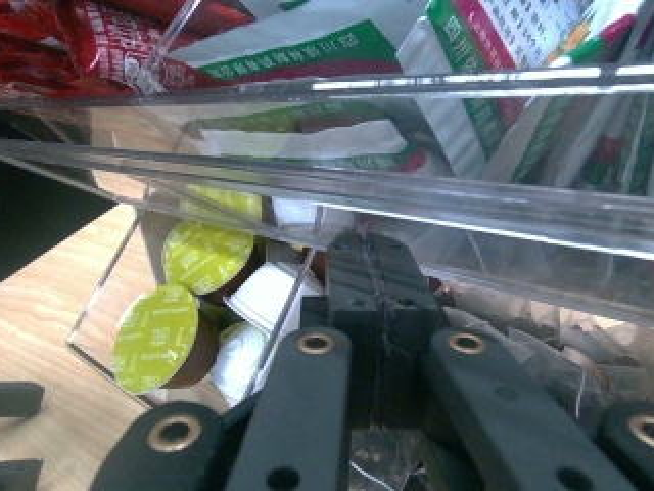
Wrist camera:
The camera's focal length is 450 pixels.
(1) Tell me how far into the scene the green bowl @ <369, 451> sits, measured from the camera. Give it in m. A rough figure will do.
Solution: Not found
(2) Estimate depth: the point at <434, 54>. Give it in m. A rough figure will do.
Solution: 0.08
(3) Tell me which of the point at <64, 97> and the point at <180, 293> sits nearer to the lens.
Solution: point at <64, 97>
